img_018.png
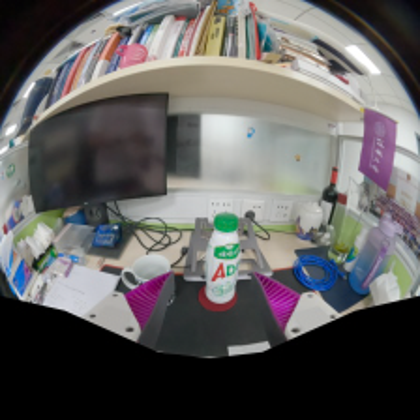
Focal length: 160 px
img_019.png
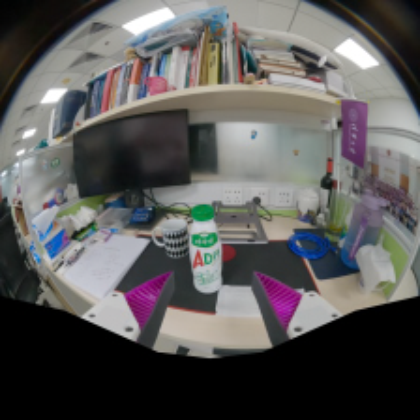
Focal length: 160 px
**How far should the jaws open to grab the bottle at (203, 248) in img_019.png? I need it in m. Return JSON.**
{"answer_m": 0.06}

